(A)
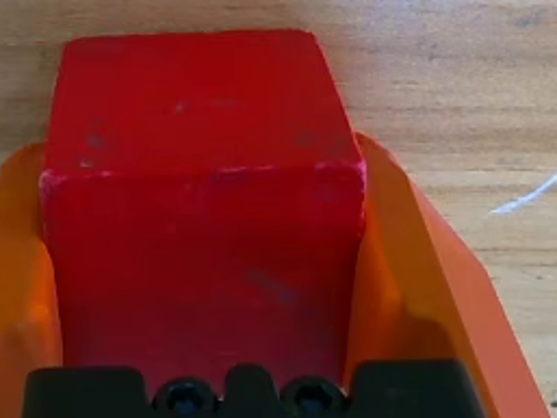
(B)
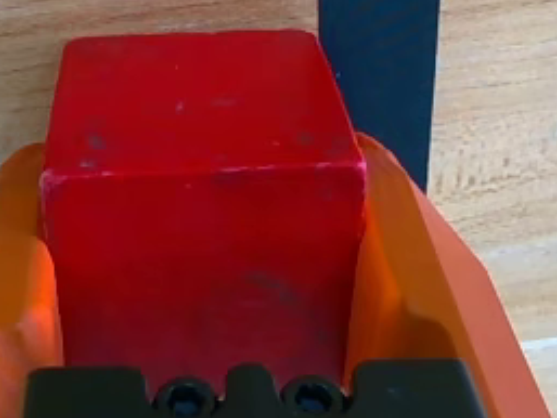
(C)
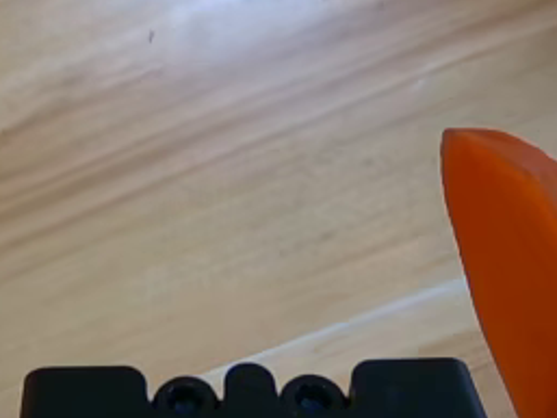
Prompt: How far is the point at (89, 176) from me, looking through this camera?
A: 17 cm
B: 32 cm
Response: B

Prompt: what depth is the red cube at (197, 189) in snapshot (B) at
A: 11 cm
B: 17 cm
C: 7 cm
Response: A

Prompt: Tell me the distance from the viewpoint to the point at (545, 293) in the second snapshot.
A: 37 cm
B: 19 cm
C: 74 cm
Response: B

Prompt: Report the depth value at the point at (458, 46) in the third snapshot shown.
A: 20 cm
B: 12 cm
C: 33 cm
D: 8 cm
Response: C

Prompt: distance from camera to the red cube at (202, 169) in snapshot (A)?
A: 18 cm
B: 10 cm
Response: B

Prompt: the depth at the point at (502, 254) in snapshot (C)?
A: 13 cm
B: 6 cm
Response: A

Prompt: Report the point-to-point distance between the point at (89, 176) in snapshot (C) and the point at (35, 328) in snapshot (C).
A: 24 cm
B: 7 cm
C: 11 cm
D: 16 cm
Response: B

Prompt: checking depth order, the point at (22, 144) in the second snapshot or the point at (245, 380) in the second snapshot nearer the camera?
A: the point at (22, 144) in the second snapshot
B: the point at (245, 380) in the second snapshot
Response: B

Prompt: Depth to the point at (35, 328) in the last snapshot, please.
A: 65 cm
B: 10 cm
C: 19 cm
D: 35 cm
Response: D

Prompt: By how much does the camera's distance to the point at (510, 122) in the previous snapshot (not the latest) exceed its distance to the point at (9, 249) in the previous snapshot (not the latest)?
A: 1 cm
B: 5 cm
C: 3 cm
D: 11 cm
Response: B

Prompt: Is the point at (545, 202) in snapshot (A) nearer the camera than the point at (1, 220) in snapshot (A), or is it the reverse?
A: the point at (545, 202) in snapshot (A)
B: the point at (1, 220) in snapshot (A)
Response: B

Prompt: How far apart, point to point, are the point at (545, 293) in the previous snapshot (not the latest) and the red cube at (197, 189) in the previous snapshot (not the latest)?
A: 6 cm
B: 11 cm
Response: B

